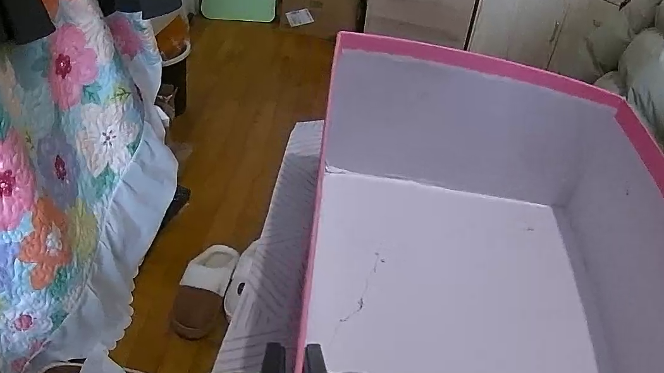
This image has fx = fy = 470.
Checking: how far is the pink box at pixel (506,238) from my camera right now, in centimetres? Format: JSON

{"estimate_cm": 30.8}

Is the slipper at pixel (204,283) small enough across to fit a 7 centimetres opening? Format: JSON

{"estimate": false}

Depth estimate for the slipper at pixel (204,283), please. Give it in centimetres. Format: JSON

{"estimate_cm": 112.3}

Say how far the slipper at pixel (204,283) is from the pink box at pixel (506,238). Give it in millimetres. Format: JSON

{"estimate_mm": 894}

